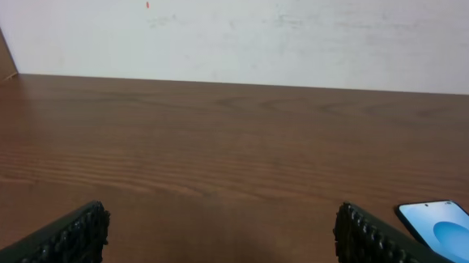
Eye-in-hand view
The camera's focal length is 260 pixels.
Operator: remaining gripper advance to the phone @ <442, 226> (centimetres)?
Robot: around 13.1 cm
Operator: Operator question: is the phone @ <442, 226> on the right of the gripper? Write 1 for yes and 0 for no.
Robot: 1
